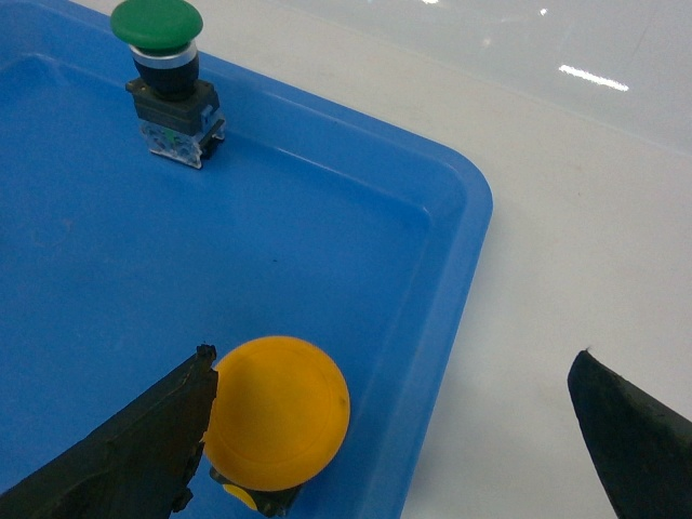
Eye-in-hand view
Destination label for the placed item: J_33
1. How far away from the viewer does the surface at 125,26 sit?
18 cm
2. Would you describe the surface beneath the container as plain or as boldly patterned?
Plain, without bold patterning
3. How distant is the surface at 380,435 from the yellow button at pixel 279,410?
6 cm
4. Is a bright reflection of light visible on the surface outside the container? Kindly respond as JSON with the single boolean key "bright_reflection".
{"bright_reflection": true}
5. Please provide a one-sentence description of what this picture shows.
A blue tray on a pale surface holds a button with a green cap and another with a yellow-orange cap, while two dark gripper fingers extend into view from the lower edge.
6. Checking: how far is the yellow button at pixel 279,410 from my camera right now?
11 cm
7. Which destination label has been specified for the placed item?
The specified destination label is J_33.
